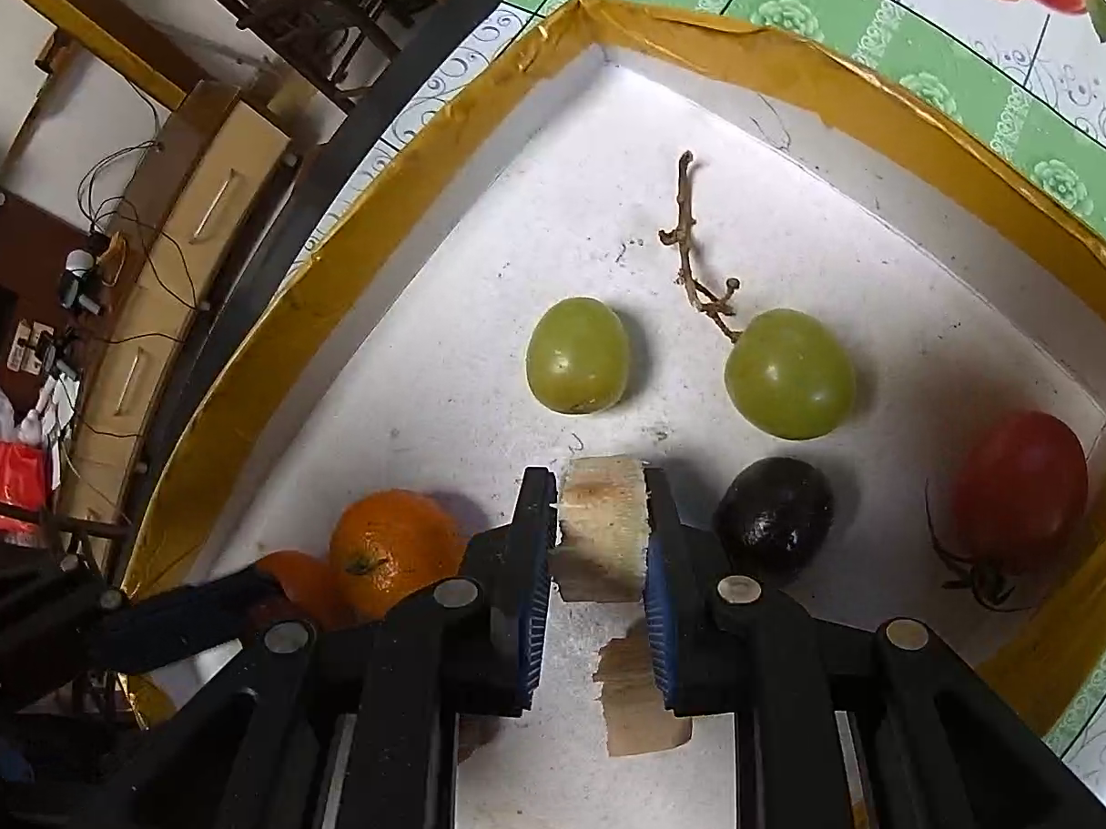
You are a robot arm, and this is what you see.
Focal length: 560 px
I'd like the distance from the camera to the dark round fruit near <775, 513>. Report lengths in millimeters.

100

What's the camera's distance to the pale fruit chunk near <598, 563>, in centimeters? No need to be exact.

10

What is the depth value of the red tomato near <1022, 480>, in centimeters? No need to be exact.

8

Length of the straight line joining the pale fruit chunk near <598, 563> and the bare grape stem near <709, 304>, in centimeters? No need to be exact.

7

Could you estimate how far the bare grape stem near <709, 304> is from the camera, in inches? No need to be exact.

5

